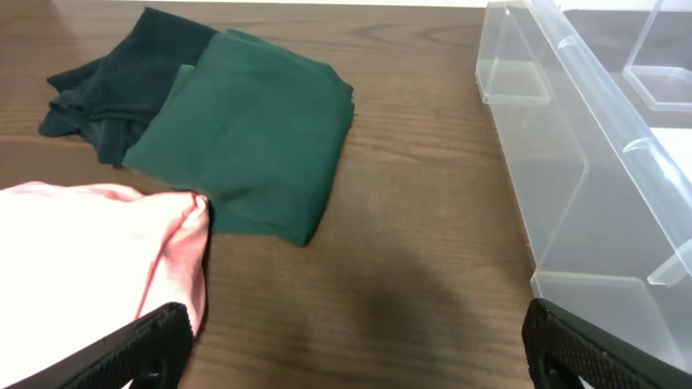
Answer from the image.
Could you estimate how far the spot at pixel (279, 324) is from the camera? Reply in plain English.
21.8 centimeters from the camera.
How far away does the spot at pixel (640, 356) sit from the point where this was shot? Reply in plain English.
I'd estimate 6.3 centimeters.
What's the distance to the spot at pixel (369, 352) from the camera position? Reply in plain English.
Roughly 20.6 centimeters.
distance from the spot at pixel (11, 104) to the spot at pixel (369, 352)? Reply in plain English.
Looks like 45.4 centimeters.
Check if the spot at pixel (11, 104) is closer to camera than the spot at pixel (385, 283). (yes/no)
no
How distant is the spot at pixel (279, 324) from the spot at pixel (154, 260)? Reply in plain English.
Somewhere around 8.2 centimeters.
